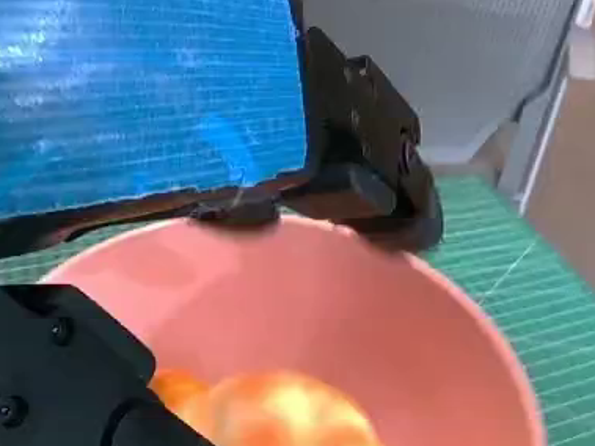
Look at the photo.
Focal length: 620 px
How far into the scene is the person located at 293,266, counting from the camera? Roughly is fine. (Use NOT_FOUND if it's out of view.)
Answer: NOT_FOUND
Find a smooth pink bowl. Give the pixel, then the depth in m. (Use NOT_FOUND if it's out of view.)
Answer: 467,412, 0.25 m
